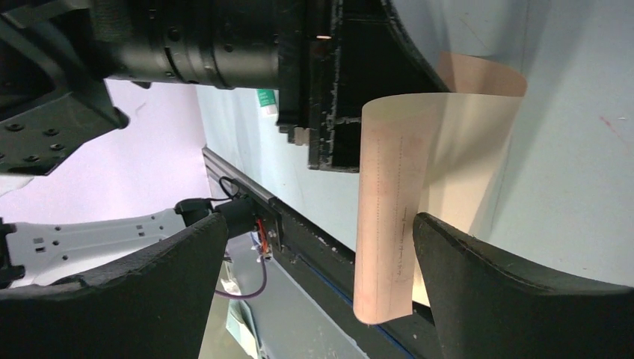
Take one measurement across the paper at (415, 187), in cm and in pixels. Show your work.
True span: about 16.3 cm
Edge pixels: (373, 323), (458, 54)
Apparent span = sqrt((458 - 373)^2 + (323 - 54)^2) = 282 px
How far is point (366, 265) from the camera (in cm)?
15.2
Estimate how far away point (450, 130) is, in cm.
14.2
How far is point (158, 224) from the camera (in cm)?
44.0
